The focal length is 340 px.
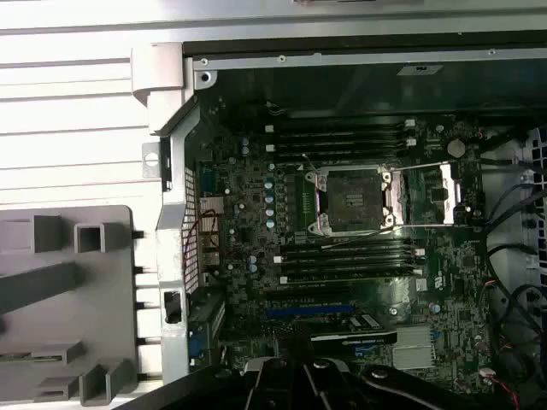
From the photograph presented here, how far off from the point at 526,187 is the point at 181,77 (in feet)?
1.26

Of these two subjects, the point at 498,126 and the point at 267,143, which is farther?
the point at 498,126

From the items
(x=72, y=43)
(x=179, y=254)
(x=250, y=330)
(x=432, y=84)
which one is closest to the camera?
(x=179, y=254)

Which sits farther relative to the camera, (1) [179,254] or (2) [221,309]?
(2) [221,309]

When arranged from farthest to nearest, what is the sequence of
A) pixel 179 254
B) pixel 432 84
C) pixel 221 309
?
pixel 221 309, pixel 432 84, pixel 179 254

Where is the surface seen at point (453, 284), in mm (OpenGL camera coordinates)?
(197, -83, -365)

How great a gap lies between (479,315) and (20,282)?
450 millimetres

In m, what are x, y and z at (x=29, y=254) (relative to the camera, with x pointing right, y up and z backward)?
(-0.268, -0.050, -0.370)

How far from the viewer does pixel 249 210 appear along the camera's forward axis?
36.2 centimetres

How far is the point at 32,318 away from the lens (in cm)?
36.9

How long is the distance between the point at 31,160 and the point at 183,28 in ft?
0.75

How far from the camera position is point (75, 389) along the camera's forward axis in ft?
1.17

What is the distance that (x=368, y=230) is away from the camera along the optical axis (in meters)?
0.36

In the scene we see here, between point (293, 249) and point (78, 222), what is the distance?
24.1 cm

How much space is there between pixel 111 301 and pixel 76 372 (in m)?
0.09

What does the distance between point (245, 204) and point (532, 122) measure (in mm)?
329

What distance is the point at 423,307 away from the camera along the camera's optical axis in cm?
36.3

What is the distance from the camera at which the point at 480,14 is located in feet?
1.30

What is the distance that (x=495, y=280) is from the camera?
355 mm

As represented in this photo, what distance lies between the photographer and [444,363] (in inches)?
14.25

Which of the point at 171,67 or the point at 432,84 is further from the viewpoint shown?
the point at 432,84

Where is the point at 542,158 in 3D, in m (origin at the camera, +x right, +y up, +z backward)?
(0.293, 0.054, -0.363)

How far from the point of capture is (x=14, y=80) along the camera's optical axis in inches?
15.05
